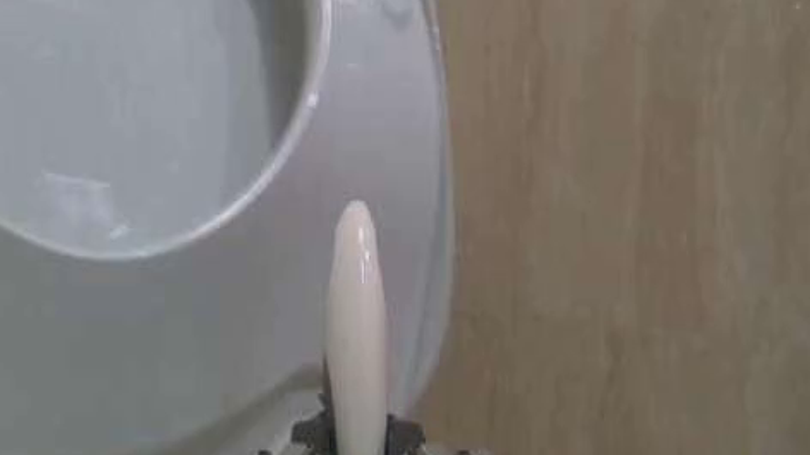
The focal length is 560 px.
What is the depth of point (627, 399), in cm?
44.7
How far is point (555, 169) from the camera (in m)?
0.522
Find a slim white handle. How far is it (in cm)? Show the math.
Position in the image: (354, 299)
Edges: (326, 351), (385, 351)
Span in the image = 385 − 326 = 59 px
Real span ≈ 1.9 cm
Distance from the camera = focal length × real span / span in the image = 560 × 1.9 / 59 = 18.0 cm
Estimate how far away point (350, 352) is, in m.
0.176
